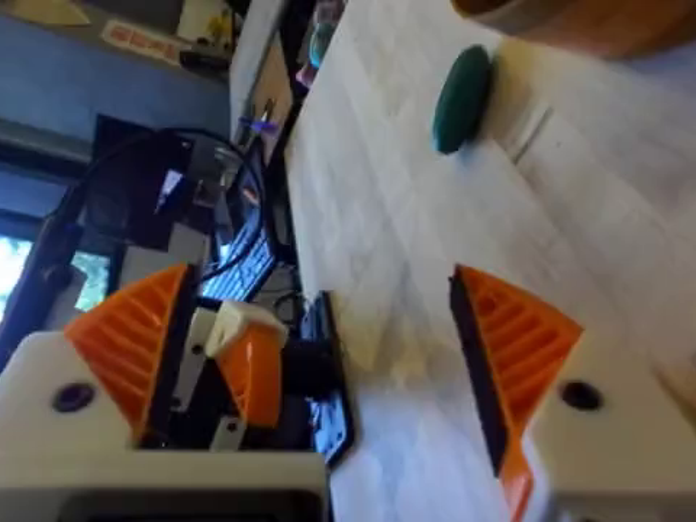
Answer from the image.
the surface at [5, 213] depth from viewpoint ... 246.2 centimeters.
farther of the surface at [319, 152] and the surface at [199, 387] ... The surface at [319, 152].
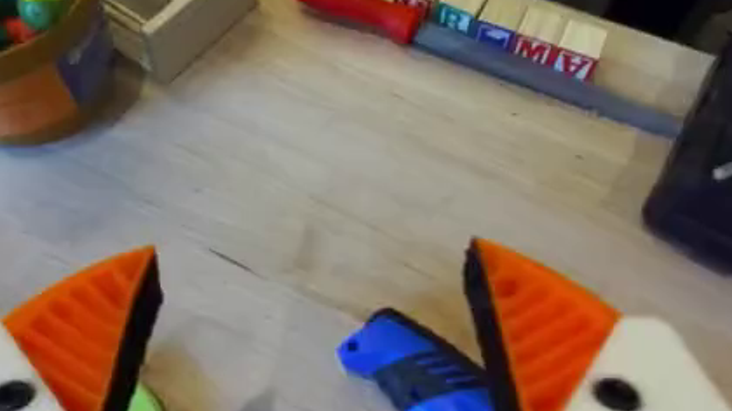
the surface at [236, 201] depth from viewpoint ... 42.1 centimeters.
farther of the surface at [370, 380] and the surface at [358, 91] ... The surface at [358, 91].
